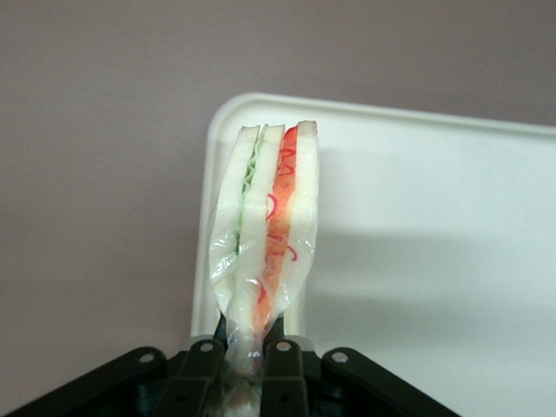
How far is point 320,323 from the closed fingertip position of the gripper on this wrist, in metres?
0.108

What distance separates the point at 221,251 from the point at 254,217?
0.020 m

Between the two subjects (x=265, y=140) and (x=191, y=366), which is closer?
(x=191, y=366)

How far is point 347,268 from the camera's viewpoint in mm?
252

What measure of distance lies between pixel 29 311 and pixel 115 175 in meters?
0.132

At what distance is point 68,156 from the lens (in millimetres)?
255

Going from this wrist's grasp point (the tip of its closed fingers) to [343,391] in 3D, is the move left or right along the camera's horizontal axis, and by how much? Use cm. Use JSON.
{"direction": "right", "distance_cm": 3.1}

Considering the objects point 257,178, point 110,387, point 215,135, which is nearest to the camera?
point 110,387

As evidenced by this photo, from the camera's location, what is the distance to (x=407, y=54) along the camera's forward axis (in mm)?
242

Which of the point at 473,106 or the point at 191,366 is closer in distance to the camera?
the point at 191,366

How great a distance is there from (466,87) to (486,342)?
19.5 centimetres

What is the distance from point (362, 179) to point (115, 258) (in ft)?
0.654

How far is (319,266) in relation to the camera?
0.827 feet

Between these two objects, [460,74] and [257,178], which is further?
[460,74]

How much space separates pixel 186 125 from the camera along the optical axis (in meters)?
0.251

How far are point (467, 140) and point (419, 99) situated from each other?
47mm

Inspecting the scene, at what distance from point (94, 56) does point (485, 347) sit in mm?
371

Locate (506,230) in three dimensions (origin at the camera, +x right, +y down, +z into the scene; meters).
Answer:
(0.170, 0.013, 0.252)

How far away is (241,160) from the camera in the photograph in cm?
17.5

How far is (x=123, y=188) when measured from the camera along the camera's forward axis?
257 millimetres

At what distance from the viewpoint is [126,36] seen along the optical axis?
0.245 meters

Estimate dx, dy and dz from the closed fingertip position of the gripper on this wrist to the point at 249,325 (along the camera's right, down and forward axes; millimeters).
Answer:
(1, -10, -37)

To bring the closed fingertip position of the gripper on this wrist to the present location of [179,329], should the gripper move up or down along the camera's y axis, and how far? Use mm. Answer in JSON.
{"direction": "down", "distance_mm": 40}

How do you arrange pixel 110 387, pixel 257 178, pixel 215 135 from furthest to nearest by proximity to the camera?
pixel 215 135
pixel 257 178
pixel 110 387

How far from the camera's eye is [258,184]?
16.1 centimetres

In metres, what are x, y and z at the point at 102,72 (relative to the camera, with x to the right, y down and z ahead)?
(-0.132, -0.104, 0.248)

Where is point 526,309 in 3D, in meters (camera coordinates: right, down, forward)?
(0.190, 0.075, 0.258)
